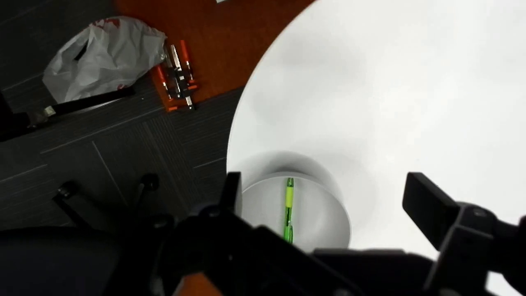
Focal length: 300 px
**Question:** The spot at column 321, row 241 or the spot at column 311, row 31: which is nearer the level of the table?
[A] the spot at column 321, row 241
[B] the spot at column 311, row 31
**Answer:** [B] the spot at column 311, row 31

